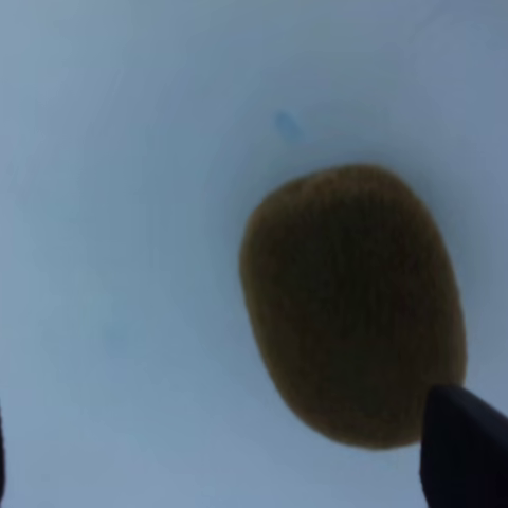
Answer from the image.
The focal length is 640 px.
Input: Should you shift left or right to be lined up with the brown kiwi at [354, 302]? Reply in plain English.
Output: The lateral correction needed for the brown kiwi at [354, 302] is to the right.
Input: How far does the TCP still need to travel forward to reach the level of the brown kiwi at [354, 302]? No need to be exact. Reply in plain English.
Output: To be level with the brown kiwi at [354, 302], the gripper must still advance 3 inches.
